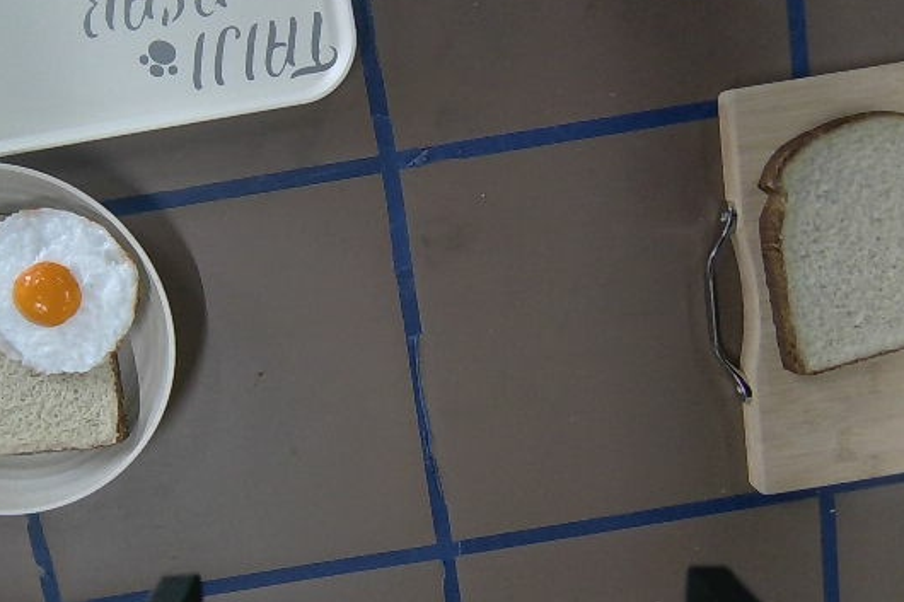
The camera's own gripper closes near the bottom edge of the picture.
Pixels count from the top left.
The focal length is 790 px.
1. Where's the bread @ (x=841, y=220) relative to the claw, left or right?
right
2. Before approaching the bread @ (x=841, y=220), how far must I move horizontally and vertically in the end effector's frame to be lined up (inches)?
9.5 in right; 2.8 in up
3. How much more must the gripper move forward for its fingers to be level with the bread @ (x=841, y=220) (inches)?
about 11.3 in
